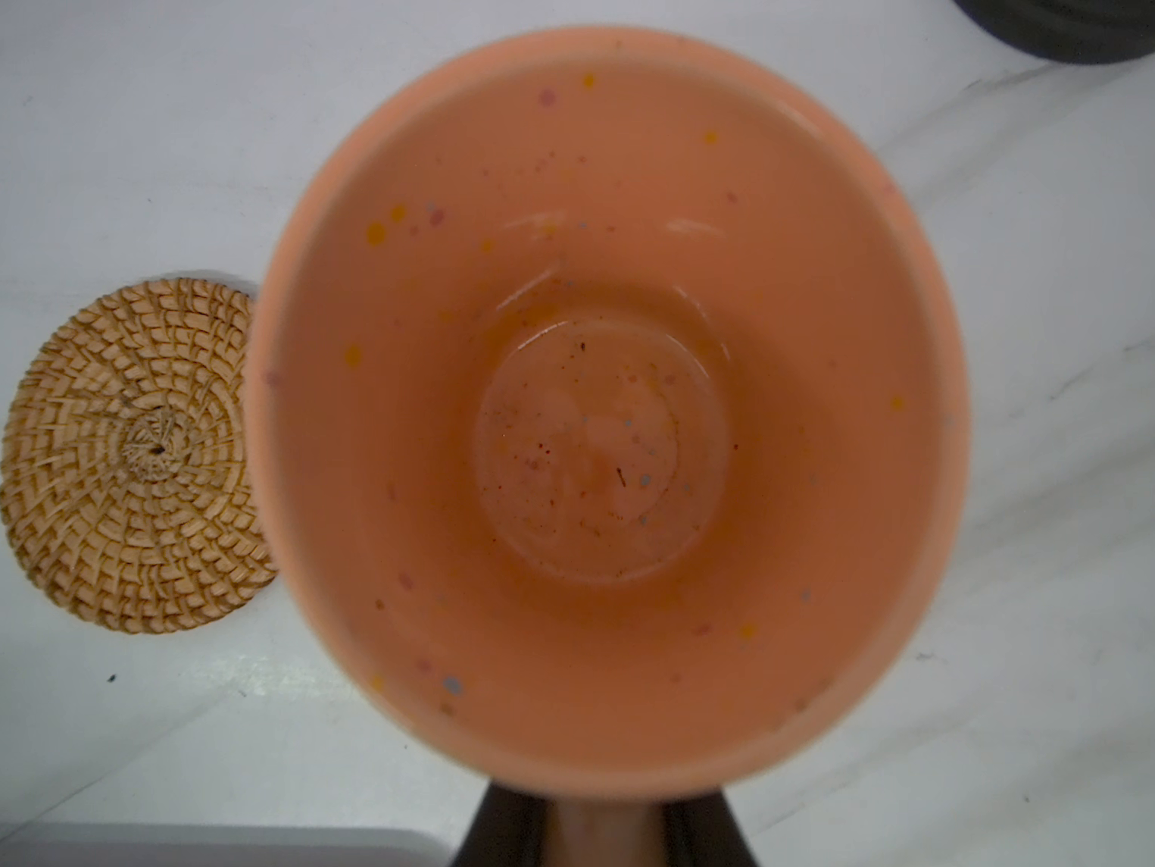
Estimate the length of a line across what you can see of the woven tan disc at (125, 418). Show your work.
Physical span ≈ 10.4 cm
Edges: (114, 293), (145, 631)
Span in pixels = sqrt((145 - 114)^2 + (631 - 293)^2) = 339 px
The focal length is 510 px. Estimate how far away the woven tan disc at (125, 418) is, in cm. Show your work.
Distance = focal length * physical span / span in pixels = 510 * 10.4 / 339 = 15.6 cm
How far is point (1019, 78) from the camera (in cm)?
17.6
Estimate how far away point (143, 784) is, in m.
0.159
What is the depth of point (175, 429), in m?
0.166
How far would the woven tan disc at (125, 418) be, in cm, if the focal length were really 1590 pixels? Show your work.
Distance = focal length * physical span / span in pixels = 1590 * 10.4 / 339 = 48.8 cm
